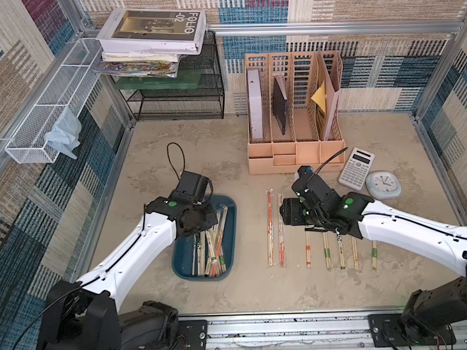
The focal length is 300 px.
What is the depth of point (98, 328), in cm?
39.6
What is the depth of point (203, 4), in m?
0.914
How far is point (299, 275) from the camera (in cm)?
85.0
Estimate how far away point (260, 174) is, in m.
1.053
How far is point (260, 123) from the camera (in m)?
1.082
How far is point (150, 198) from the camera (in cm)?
101.2
